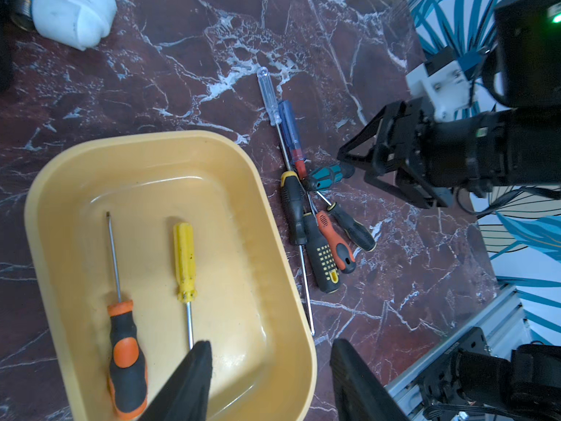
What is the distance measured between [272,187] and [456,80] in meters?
0.217

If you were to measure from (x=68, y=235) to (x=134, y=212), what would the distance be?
5.1 cm

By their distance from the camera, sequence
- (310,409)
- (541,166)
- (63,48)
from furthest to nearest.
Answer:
(310,409) > (63,48) > (541,166)

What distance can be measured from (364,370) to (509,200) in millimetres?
709

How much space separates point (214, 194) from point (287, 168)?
10.6 cm

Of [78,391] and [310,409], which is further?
[310,409]

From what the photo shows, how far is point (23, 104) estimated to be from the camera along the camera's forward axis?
0.657 ft

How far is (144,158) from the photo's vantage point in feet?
0.656

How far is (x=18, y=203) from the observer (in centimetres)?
18.6

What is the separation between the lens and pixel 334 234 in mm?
323

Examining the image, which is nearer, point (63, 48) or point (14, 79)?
point (14, 79)

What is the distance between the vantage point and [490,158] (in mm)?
195

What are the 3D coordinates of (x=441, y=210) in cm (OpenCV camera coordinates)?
(32.4, 0.0, 50.9)

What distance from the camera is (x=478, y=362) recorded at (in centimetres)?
37.7

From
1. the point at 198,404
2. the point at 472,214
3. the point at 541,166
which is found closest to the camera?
the point at 198,404

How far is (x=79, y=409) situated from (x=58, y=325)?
0.150 feet

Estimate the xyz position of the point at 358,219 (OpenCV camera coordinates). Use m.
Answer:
(0.118, 0.013, 0.381)

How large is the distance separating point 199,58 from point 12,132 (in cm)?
19.8

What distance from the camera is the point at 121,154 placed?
183mm

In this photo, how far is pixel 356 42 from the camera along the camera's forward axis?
48.2 cm

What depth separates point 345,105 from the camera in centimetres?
42.4

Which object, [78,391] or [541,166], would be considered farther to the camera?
[541,166]

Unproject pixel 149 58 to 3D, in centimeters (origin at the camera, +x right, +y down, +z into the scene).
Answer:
(-14.6, -15.7, 26.5)
